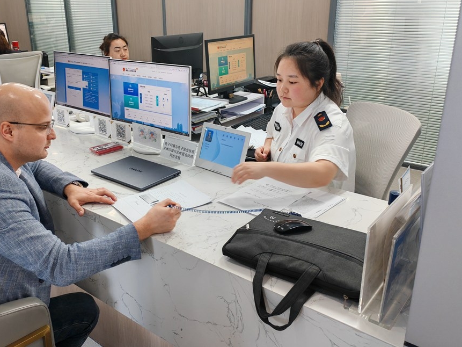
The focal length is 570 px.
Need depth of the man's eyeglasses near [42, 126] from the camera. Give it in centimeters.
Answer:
approximately 151.5cm
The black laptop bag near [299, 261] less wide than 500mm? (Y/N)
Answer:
Y
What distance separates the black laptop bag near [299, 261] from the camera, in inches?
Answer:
approximately 51.6in
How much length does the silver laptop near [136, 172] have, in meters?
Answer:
approximately 0.295m
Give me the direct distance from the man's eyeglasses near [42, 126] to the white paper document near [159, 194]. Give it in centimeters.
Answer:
approximately 43.0cm
